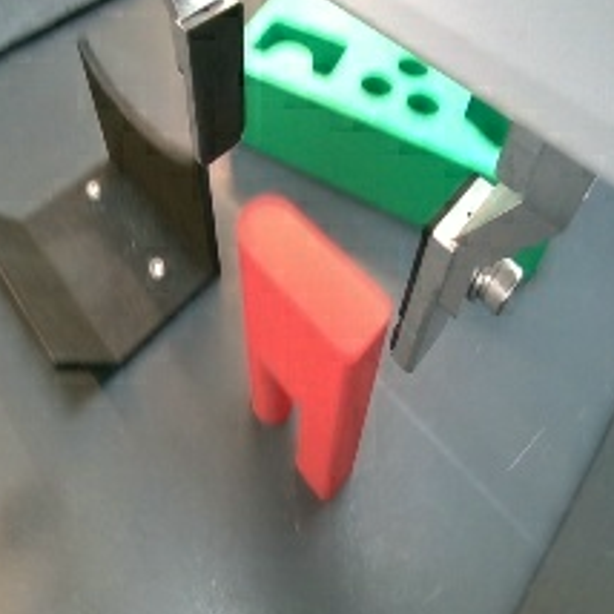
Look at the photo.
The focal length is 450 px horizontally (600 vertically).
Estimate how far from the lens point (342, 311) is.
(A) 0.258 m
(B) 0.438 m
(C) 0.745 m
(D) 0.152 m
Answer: (D)
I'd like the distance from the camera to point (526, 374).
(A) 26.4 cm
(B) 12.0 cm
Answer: (A)
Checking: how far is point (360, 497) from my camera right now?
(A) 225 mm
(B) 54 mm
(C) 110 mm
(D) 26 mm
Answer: (A)
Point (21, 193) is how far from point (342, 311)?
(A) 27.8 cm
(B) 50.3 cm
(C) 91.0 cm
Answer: (A)
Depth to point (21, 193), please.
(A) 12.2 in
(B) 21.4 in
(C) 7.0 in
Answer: (A)
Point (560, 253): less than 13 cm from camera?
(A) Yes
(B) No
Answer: (B)
